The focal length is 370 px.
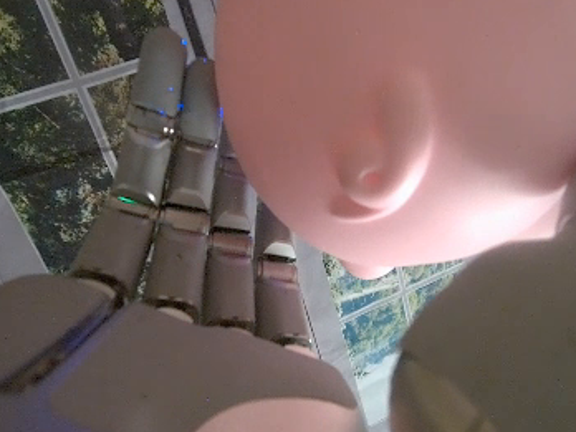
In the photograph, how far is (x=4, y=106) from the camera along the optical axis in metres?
0.41

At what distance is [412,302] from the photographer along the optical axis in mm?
594

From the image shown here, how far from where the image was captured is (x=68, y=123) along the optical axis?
42.7 centimetres

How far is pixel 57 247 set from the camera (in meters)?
0.45

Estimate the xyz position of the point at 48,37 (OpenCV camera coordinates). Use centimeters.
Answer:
(-25.3, -17.4, 40.9)

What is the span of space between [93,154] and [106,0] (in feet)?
0.50

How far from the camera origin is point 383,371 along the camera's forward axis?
23.79 inches

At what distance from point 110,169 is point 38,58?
0.403 feet

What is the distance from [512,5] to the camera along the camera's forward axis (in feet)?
0.23

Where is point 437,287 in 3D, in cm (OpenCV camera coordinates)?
(24.8, 11.0, 60.0)

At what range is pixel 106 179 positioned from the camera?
446mm

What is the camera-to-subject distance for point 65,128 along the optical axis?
42.7 centimetres

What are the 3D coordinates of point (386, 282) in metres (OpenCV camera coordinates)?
(0.155, 0.097, 0.574)

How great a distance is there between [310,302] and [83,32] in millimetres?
417

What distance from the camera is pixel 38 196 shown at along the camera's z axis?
431 millimetres

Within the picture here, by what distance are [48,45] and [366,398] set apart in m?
0.62
